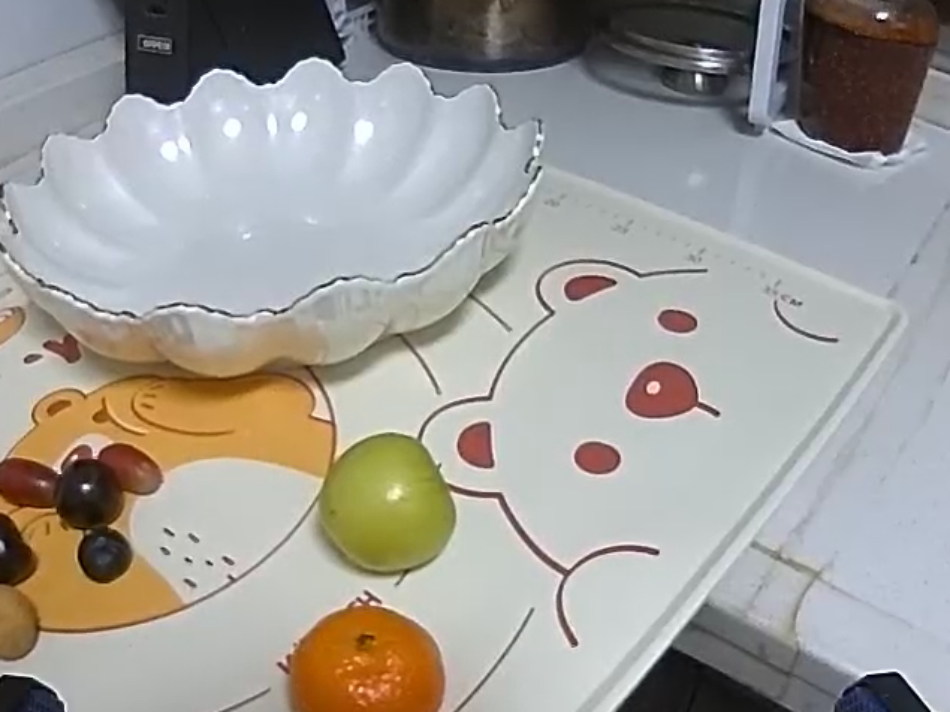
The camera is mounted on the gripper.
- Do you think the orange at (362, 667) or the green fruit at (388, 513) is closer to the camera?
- the orange
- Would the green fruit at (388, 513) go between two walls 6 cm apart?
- yes
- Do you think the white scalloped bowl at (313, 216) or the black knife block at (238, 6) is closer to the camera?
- the white scalloped bowl
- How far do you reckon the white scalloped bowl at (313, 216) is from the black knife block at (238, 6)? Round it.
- roughly 21 cm
